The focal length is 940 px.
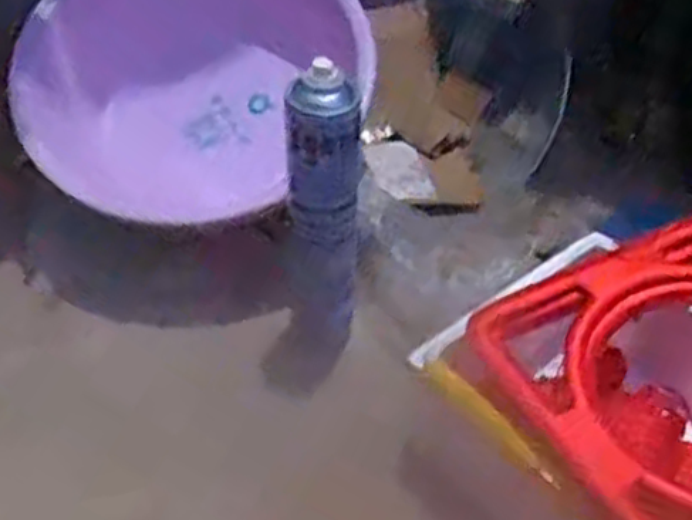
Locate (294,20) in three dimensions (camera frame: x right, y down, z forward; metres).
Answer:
(-0.058, -0.280, 1.136)

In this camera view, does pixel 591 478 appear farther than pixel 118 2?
No

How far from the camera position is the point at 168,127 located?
121.9 cm

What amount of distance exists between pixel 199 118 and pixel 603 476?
72.3 centimetres

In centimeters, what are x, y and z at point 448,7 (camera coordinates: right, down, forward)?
(12.3, -29.9, 113.0)

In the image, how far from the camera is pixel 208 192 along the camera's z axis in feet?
4.04

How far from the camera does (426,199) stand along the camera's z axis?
1.05 metres

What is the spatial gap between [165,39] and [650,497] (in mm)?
788

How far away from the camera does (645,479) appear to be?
688 millimetres

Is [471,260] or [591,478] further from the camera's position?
[471,260]

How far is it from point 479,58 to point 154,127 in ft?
1.36

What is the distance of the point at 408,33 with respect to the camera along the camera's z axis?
1159mm

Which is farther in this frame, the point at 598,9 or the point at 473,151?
the point at 473,151

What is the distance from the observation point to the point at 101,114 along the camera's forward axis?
3.909 ft

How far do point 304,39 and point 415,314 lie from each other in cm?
38.0

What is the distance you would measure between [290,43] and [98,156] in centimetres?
27.9

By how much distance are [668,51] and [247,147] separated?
50.9 centimetres

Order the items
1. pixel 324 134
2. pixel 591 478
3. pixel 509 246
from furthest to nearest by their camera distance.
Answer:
pixel 509 246, pixel 324 134, pixel 591 478

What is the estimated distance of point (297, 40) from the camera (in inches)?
45.49

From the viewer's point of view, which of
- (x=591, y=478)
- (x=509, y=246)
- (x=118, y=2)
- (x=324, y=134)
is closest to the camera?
(x=591, y=478)

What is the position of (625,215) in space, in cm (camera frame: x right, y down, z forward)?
(37.4, -6.1, 122.9)

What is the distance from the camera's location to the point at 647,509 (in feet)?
2.20

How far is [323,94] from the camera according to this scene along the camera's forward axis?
82.2 cm
